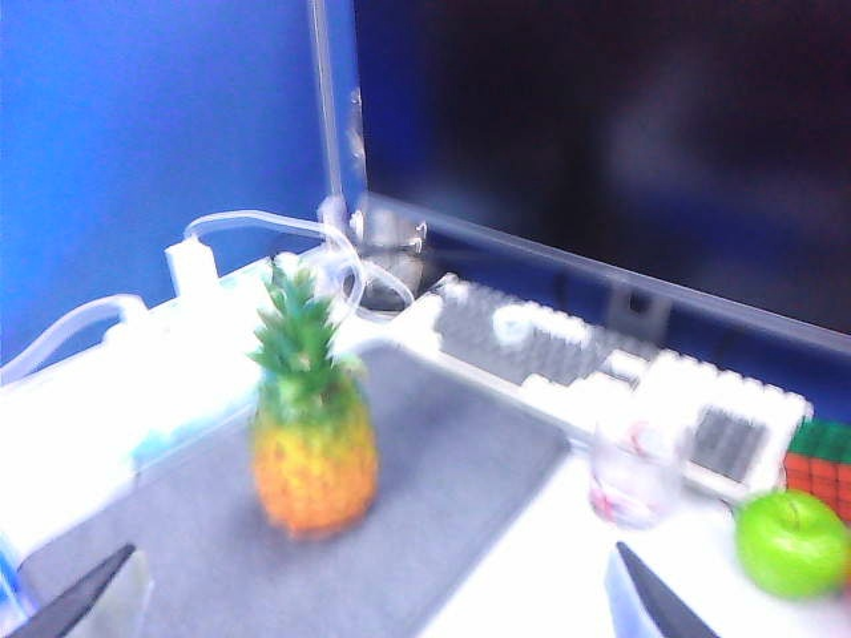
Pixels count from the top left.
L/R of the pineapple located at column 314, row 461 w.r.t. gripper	left
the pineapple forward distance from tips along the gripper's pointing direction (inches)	10.5
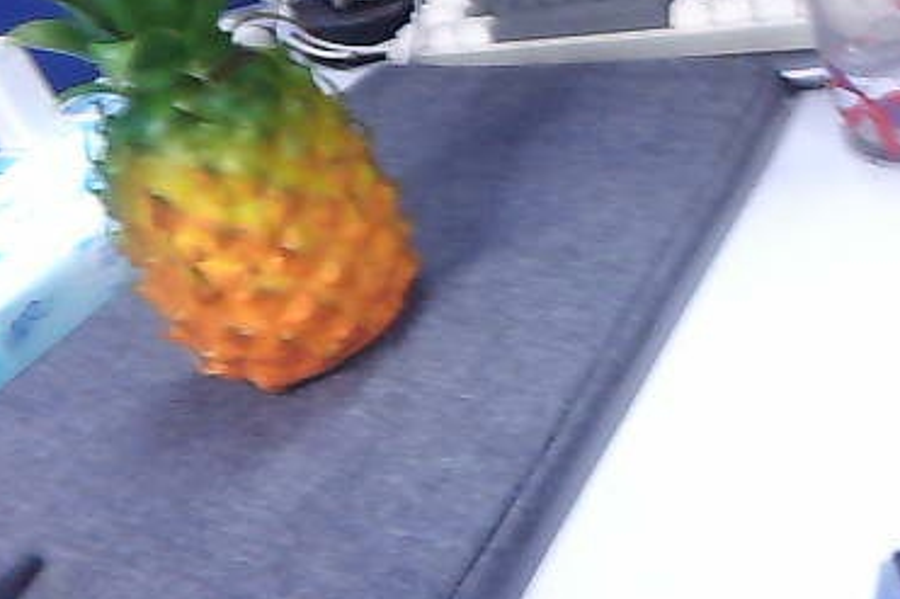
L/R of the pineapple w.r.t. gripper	left
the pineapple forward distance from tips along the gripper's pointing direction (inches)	10.2
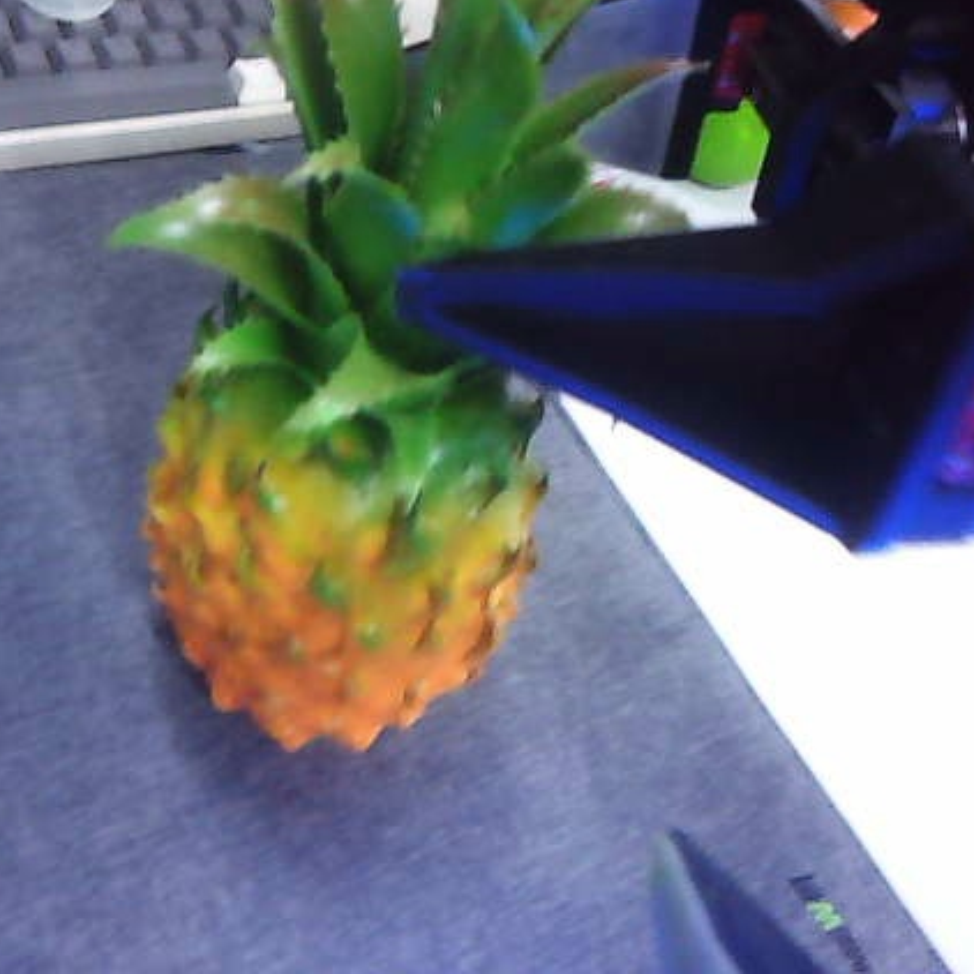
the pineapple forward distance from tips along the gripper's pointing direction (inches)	4.6
